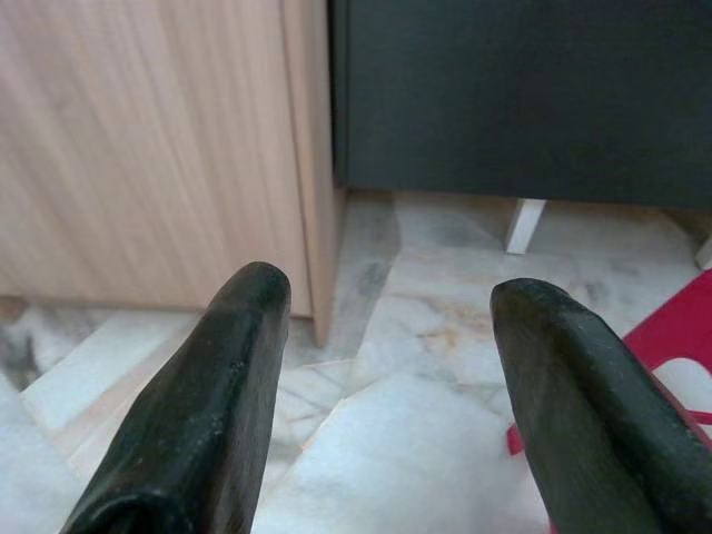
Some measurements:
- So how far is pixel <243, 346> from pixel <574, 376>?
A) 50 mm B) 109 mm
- A)
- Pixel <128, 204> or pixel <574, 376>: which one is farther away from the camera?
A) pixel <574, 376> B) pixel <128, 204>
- B)
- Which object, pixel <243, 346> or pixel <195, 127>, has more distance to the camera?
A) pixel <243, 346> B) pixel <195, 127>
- B)
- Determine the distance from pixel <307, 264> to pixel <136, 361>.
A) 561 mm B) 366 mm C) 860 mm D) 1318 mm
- B)
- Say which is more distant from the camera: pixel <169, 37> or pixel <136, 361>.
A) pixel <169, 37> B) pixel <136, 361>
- B)
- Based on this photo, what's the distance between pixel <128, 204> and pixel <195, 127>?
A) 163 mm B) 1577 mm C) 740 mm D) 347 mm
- A)
